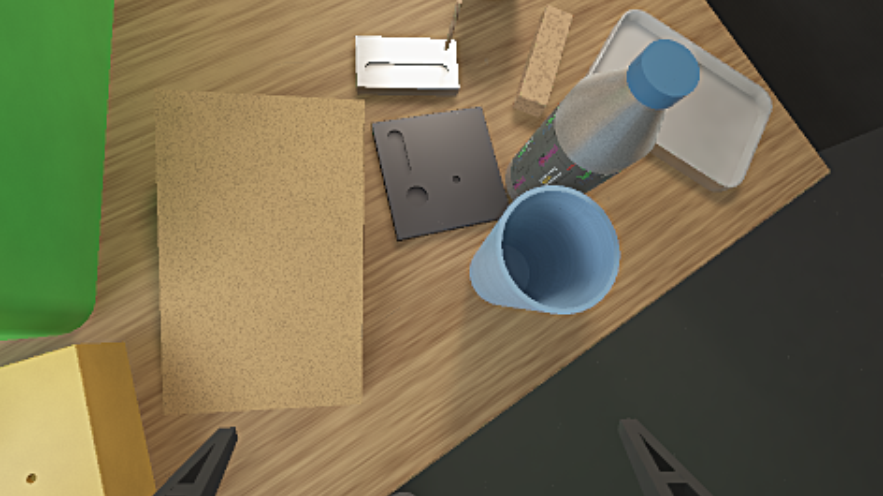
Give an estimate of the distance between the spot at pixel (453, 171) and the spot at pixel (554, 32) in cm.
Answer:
15
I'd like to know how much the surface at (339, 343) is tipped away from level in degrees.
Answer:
18
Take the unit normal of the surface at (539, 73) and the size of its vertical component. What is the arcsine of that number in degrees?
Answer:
89
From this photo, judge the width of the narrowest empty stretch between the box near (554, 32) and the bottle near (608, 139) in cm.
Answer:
3
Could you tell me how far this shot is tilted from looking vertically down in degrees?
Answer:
14
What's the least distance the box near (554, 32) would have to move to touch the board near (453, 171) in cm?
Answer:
3
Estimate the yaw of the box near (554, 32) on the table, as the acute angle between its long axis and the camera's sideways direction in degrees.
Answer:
72
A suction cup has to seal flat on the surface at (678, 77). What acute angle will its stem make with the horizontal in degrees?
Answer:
90
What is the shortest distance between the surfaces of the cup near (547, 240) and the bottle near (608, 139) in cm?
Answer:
2
